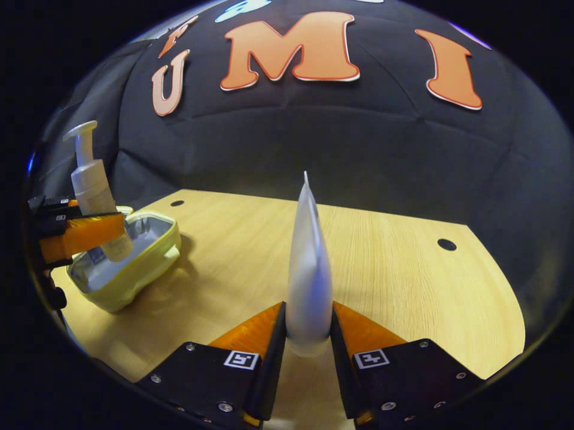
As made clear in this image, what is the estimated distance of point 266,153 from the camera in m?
0.49

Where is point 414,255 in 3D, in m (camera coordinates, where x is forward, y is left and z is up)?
(0.320, -0.255, -0.093)

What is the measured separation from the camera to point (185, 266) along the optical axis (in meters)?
0.33

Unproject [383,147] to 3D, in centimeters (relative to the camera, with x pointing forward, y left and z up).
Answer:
(36.9, -21.2, 17.4)

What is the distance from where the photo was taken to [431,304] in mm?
205

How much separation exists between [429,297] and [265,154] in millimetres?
520

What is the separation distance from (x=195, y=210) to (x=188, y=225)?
94 millimetres

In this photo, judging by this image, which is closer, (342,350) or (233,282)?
(342,350)

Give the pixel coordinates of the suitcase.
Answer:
[125,272]

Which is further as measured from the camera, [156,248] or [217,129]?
[217,129]

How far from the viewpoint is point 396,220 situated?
1.462 feet

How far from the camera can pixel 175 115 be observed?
19.58 inches

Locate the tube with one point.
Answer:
[308, 269]

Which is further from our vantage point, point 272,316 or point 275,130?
point 275,130

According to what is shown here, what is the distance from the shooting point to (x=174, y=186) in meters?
0.73

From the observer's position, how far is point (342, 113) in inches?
13.93

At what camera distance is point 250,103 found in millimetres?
407

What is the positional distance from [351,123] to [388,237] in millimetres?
301

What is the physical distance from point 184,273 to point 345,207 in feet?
1.45
